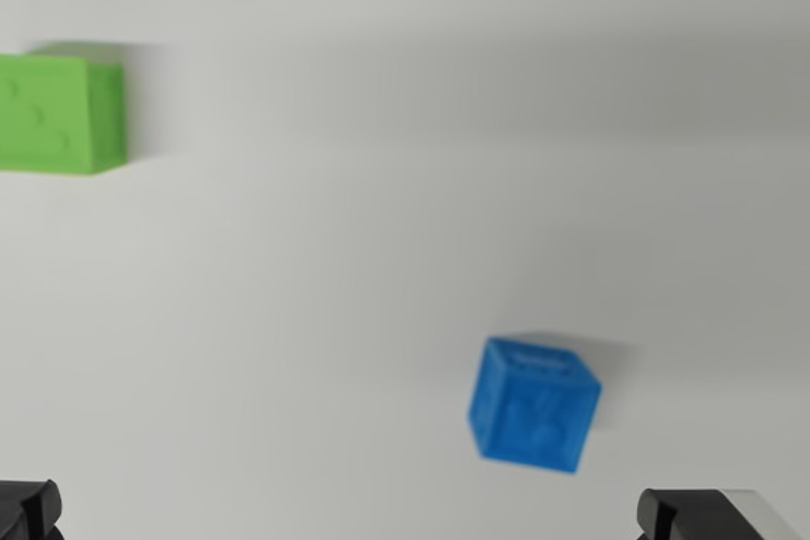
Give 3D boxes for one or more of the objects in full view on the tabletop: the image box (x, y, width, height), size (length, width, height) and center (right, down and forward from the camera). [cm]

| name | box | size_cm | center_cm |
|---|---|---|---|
| blue cube | [469, 339, 132, 134] | [5.8, 5.8, 4.9] | [7.0, 7.4, 41.6] |

